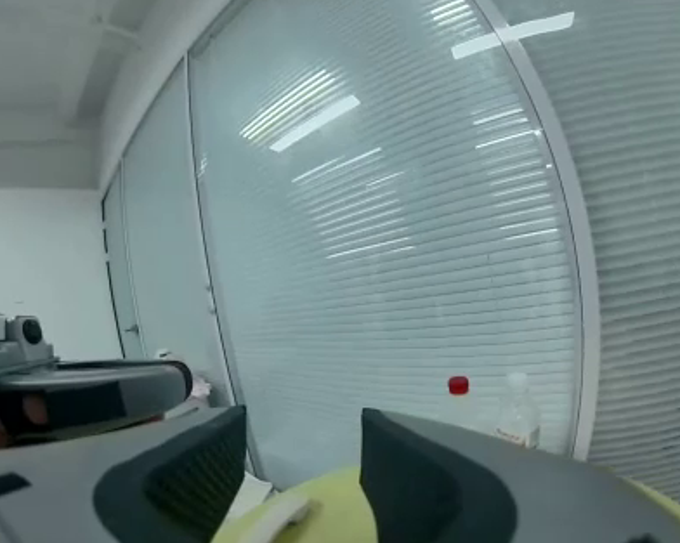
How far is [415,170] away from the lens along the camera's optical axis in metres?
0.570

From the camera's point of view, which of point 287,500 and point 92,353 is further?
point 92,353

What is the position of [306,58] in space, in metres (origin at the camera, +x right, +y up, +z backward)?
(-0.082, 0.654, -0.676)

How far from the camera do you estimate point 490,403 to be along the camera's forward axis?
1.711 feet

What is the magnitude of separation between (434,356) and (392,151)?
1.583 feet

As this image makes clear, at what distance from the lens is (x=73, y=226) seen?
182.8 centimetres

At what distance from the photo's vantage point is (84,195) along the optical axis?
193.9 cm

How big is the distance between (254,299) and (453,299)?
2.100ft

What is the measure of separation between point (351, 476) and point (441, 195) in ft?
2.087

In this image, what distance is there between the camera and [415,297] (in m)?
0.601

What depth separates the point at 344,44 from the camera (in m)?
0.609

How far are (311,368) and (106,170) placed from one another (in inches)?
106.00

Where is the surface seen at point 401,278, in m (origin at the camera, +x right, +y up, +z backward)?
(0.145, -0.016, -0.615)

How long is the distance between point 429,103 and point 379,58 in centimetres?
19.3

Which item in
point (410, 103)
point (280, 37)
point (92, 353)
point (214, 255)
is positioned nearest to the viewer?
point (410, 103)

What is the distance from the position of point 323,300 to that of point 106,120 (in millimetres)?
3074

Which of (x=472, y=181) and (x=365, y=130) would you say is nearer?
(x=472, y=181)

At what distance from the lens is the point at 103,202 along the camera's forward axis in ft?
6.745

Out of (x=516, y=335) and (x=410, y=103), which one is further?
(x=410, y=103)

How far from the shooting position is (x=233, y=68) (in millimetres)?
849

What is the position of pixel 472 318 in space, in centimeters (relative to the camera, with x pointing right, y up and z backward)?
(28.5, -9.7, -53.8)

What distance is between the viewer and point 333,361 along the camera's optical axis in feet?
2.412

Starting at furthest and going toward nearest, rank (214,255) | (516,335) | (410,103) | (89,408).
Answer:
(214,255) → (410,103) → (516,335) → (89,408)
